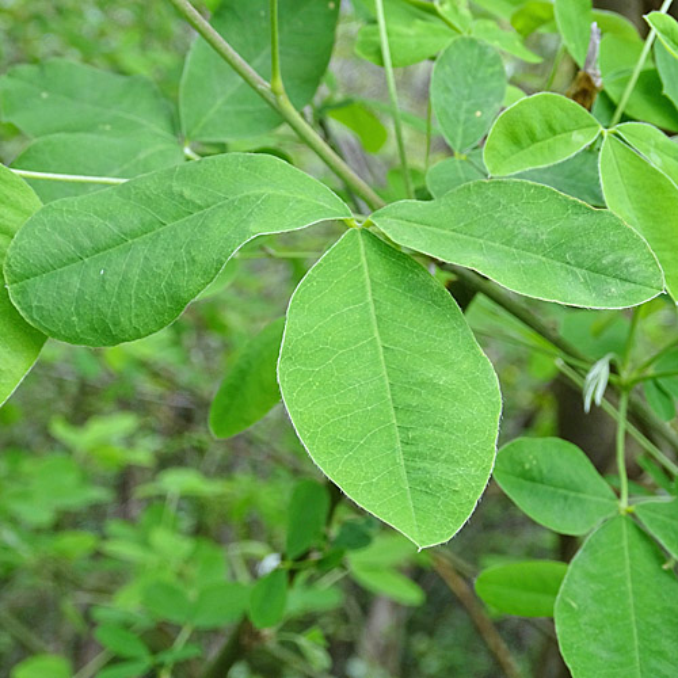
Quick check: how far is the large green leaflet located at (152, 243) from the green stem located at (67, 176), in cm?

4.0 cm

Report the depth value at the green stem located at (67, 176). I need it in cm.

22.8 cm

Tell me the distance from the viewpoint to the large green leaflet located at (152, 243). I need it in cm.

19.7 cm

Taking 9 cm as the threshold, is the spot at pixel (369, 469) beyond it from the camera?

Yes

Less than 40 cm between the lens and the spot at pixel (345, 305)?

Yes

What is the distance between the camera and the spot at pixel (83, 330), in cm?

19.4 cm

